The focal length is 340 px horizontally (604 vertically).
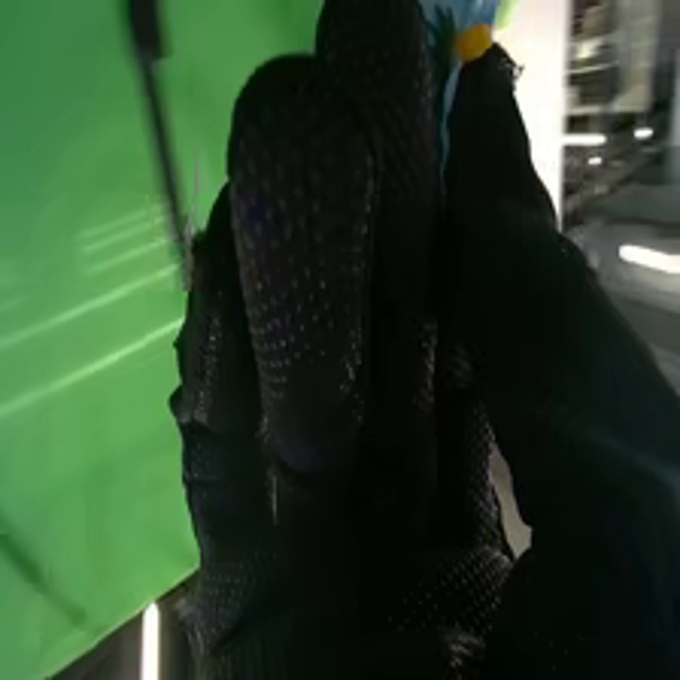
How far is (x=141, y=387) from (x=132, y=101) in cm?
50.9

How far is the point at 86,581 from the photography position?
46.67 inches

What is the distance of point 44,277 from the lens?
0.973 m

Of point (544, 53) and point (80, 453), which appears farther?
point (544, 53)

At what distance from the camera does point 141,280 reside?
3.546ft

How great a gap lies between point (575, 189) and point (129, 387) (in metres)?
5.626

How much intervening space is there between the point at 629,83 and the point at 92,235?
6.121 m

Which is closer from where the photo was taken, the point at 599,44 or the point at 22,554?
the point at 22,554

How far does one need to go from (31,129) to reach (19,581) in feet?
2.620

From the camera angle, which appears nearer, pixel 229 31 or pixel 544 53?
pixel 229 31

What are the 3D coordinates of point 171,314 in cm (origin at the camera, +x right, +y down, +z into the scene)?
(-57.4, -4.4, 114.1)

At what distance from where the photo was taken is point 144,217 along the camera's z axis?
104.9cm

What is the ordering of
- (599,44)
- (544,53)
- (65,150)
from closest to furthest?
(65,150) < (544,53) < (599,44)

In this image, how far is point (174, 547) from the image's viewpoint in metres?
1.314

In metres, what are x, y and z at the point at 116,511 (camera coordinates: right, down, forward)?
(-0.795, 0.343, 1.193)

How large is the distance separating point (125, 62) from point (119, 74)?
0.085 feet

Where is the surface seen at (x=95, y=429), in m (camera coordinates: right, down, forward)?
(-0.809, 0.169, 1.111)

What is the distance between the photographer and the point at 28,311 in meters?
0.972

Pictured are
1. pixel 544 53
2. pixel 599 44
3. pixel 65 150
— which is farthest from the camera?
pixel 599 44

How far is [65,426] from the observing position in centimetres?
107.1

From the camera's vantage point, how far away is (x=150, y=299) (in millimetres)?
1103

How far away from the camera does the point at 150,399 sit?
1.166 m

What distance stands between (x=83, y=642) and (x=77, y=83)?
1.061 m
